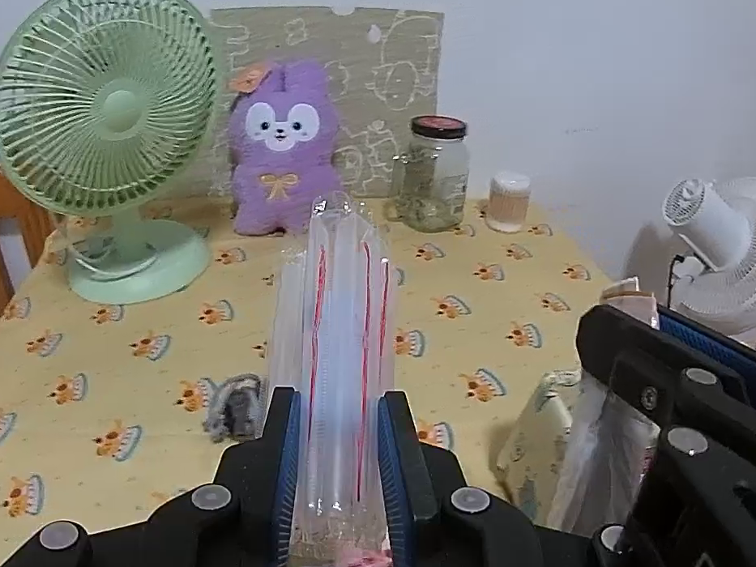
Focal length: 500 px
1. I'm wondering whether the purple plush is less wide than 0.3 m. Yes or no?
yes
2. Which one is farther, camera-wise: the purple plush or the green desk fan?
purple plush
